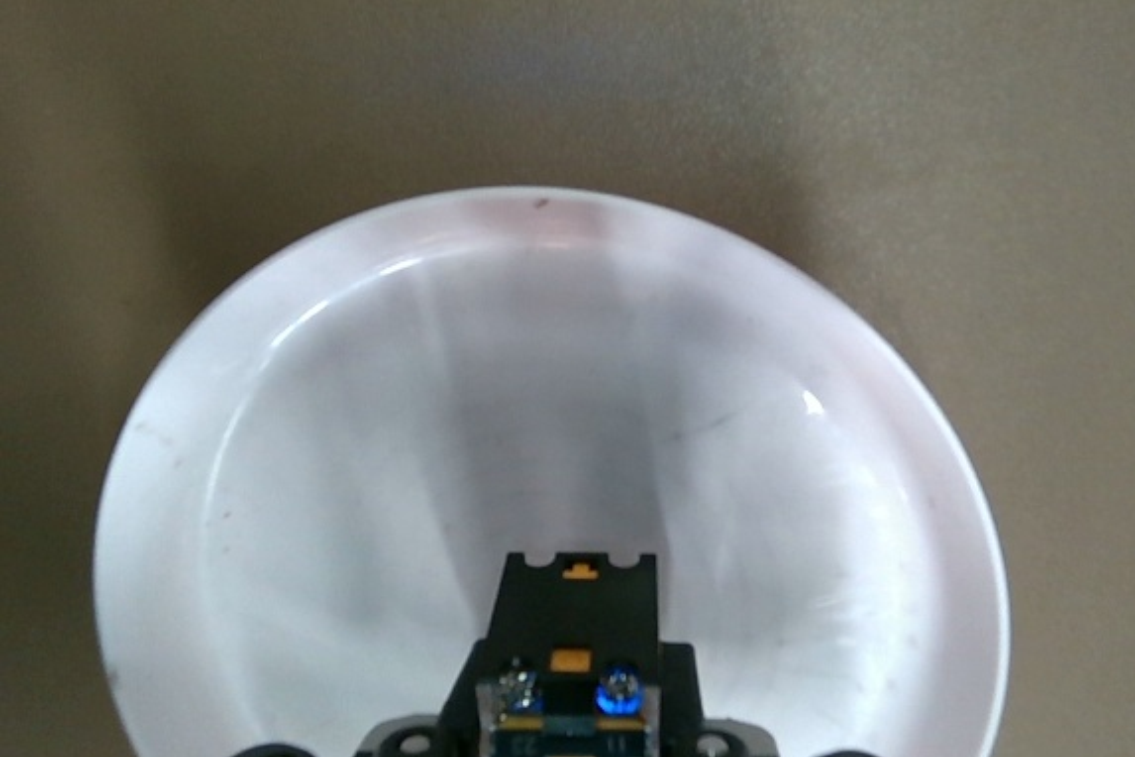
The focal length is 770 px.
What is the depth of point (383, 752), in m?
0.117
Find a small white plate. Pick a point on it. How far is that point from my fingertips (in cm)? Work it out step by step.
Where the fingertips would meet: pixel (588, 691), depth ~ 16.4 cm
Small white plate: pixel (468, 377), depth ~ 15.7 cm
Ahead = object depth - fingertip depth = 15.7 - 16.4 = -0.7 cm
Right of the fingertips ~ -2.4 cm
Down from the fingertips ~ -6.7 cm
Total distance = sqrt(ahead**2 + right**2 + down**2) = sqrt((-0.7)**2 + (-2.4)**2 + (-6.7)**2) = 7.2 cm
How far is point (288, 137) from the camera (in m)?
0.153
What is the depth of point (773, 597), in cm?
16.6
